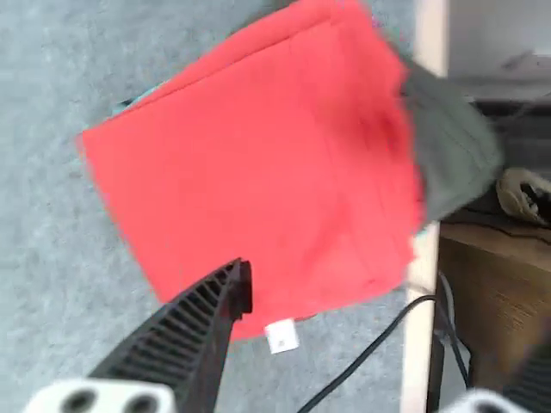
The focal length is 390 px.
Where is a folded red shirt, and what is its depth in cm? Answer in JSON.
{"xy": [267, 172], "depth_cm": 22.2}
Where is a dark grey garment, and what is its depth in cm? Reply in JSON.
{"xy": [448, 146], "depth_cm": 22.3}
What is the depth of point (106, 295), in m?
0.272
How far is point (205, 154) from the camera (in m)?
0.224
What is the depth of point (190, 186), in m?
0.229
